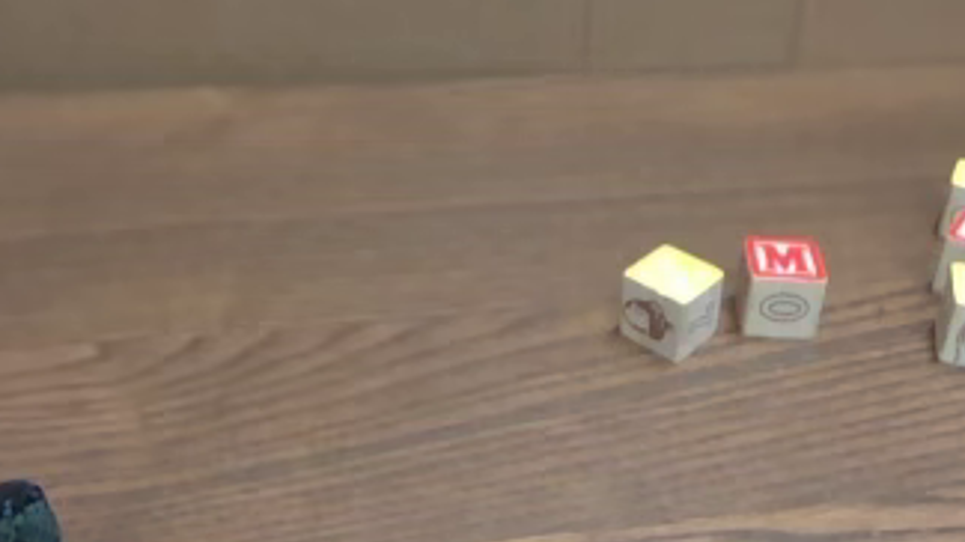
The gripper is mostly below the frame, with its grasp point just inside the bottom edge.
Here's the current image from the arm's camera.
**How far left or right of the fingertips is the white block at (x=787, y=269) in cm? Format: JSON Count left as positive.**
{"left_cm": -9.6}

**What's the approach-axis offset to the white block at (x=787, y=269) from the fingertips in cm? Format: JSON**
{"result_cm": 26.7}

